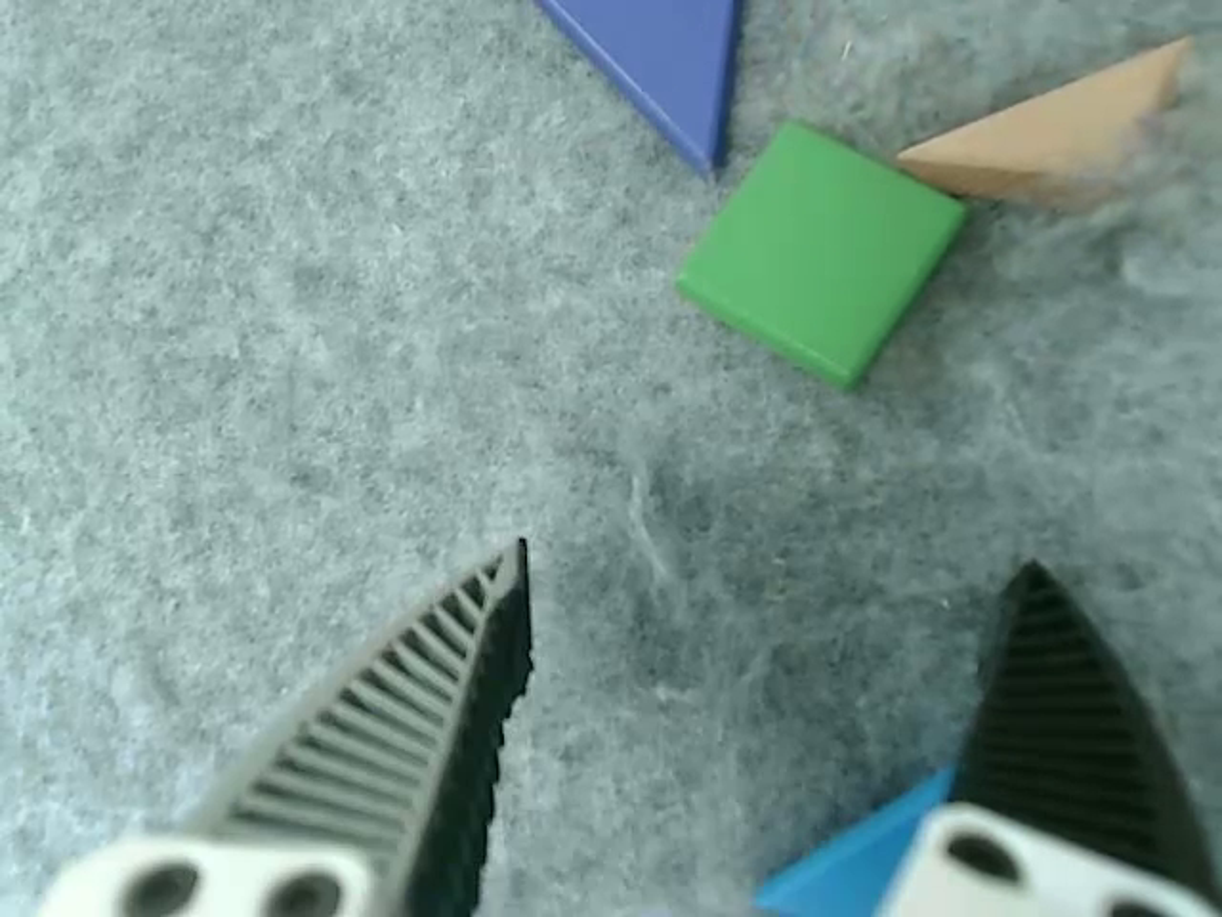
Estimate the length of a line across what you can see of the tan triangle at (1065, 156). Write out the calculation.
Actual span: about 2.0 cm
Edge pixels: (1040, 95), (1087, 210)
Span in pixels = sqrt((1087 - 1040)^2 + (210 - 95)^2) = 124 px
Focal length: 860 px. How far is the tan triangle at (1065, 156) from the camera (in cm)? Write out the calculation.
Distance = focal length * actual span / span in pixels = 860 * 2.0 / 124 = 13.9 cm
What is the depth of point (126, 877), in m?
0.070
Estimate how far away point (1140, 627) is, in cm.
13.1
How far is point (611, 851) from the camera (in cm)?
14.3
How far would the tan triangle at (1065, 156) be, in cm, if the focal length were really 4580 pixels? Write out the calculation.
Distance = focal length * actual span / span in pixels = 4580 * 2.0 / 124 = 73.9 cm
